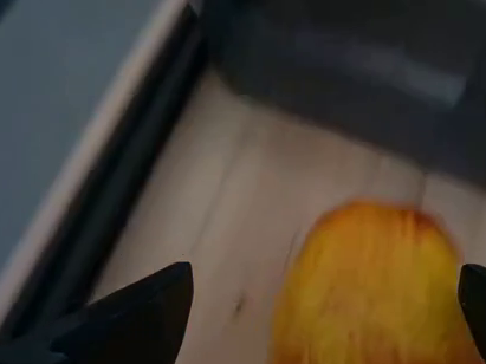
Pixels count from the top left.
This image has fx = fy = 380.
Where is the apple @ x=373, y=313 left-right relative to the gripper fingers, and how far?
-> 1.1cm right
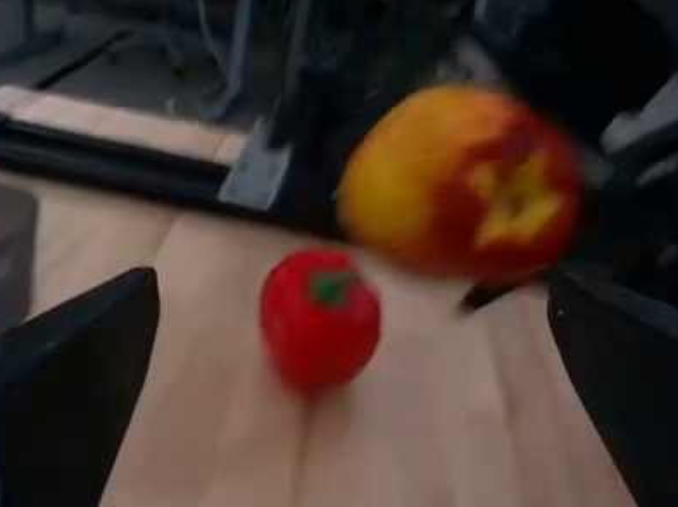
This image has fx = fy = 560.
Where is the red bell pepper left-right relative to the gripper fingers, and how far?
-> 0.5cm left
